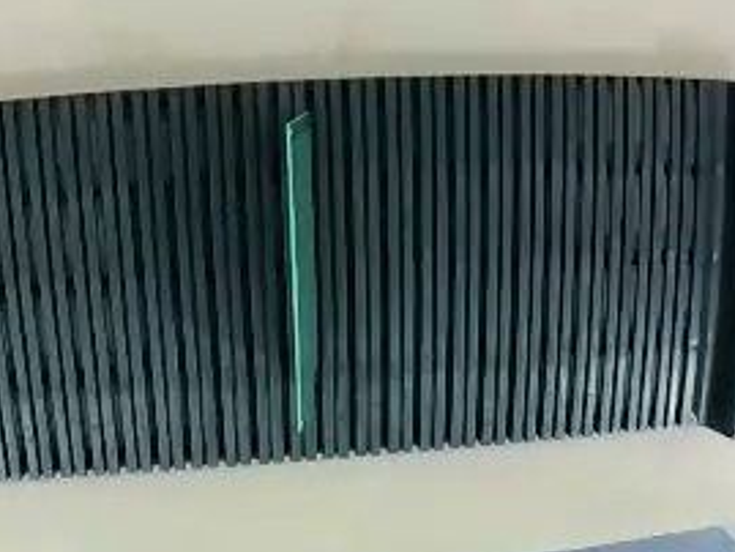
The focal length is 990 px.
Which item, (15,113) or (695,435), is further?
(695,435)

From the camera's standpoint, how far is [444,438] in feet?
1.57

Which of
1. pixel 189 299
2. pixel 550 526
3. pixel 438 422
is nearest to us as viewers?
pixel 189 299

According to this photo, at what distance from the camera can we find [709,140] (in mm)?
470

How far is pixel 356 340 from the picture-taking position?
1.503ft

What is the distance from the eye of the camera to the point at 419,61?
18.06 inches

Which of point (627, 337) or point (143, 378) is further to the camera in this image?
point (627, 337)

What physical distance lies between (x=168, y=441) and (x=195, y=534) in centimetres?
6.5

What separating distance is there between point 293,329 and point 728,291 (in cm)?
22.4

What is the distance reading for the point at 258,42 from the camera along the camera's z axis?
1.448 ft

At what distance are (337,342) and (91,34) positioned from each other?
18.3cm

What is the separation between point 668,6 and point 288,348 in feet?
0.85

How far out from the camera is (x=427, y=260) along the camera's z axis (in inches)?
17.95

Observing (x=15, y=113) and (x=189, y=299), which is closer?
(x=15, y=113)

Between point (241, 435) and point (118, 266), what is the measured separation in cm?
10.1

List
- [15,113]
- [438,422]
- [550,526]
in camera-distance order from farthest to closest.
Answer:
1. [550,526]
2. [438,422]
3. [15,113]

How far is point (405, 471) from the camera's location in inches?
19.76

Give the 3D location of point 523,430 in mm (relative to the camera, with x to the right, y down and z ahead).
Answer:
(80, 77, 488)

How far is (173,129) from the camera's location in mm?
419

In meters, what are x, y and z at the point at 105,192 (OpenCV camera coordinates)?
(-0.115, -0.038, 0.419)

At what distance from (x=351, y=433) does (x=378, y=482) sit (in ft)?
0.15

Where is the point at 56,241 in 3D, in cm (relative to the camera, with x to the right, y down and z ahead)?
(-13.8, -1.6, 41.8)

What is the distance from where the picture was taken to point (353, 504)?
0.50m
